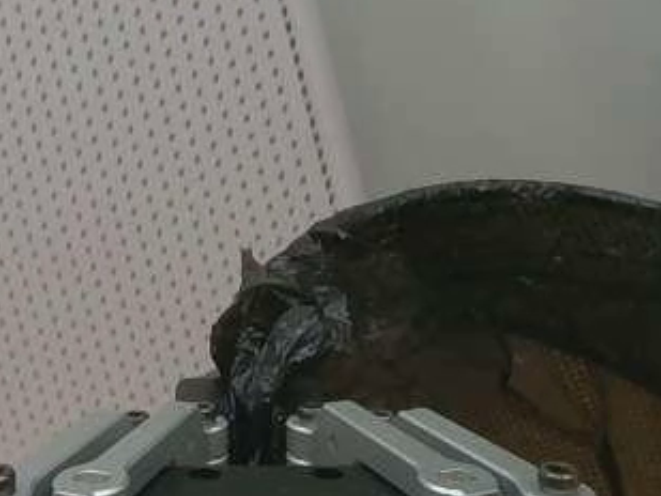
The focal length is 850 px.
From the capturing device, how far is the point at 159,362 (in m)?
0.769

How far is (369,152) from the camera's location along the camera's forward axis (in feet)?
4.066

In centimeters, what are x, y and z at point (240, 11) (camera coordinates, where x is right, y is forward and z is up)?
(-7.6, 69.6, 19.9)

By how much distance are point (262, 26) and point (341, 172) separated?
5.64 inches

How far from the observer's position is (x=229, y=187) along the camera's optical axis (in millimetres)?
730

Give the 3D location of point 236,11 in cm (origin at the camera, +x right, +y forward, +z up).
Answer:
(-7.9, 69.6, 19.9)

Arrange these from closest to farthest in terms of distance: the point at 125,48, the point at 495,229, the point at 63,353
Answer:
the point at 495,229
the point at 125,48
the point at 63,353

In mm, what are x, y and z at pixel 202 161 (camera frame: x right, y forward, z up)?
(-112, 724, 75)

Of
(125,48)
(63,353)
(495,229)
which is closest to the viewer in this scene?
(495,229)

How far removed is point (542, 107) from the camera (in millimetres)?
1239

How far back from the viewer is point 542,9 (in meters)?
1.207

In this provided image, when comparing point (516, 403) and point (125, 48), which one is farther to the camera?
point (125, 48)

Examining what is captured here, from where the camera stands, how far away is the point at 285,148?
723 mm

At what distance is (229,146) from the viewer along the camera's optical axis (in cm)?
72.2

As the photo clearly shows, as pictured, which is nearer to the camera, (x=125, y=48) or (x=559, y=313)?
(x=559, y=313)

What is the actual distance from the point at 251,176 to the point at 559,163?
2.161 ft

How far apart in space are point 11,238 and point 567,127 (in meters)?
0.820

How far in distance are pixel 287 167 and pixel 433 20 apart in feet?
1.886

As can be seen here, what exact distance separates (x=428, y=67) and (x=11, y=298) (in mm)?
711

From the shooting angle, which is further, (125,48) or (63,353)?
(63,353)

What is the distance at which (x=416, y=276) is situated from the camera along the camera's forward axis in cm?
29.6

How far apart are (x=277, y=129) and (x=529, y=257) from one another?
1.451 ft

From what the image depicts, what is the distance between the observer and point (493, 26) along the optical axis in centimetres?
121.2
